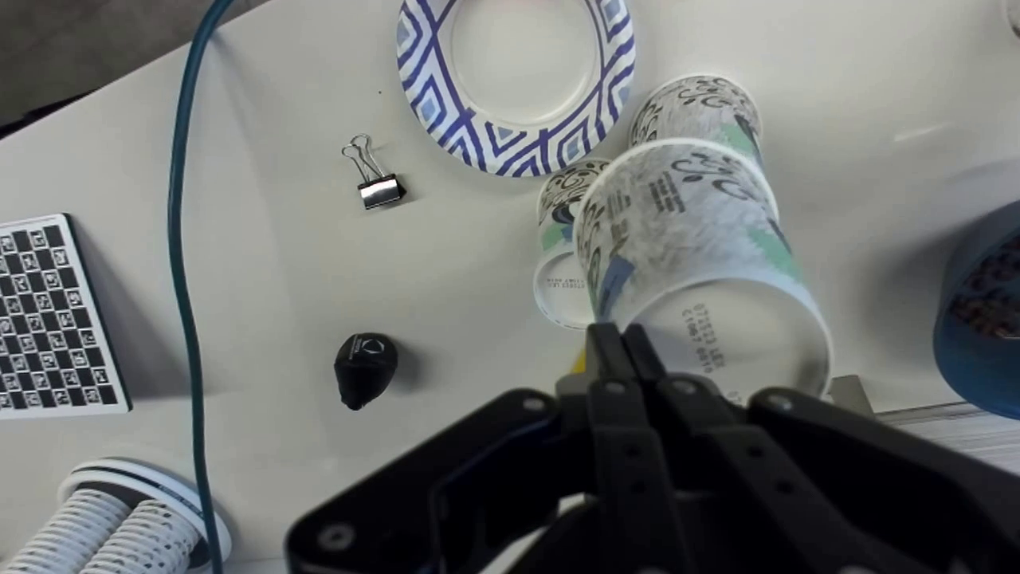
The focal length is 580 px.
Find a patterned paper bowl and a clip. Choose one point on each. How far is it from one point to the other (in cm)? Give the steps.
Patterned paper bowl: at (515, 66), depth ≈ 40.2 cm
Clip: at (380, 190), depth ≈ 46.1 cm
Gap in the image plane ≈ 13.0 cm
Depth gap = 46.1 − 40.2 = 5.9 cm
Distance = √(gap in the image plane² + depth gap²) = √(13.0² + 5.9²) = 14.3 cm
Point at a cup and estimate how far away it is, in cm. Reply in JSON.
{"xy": [692, 272], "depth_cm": 16.7}
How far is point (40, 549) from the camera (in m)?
0.70
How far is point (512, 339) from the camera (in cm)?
53.7
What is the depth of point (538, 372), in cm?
55.3
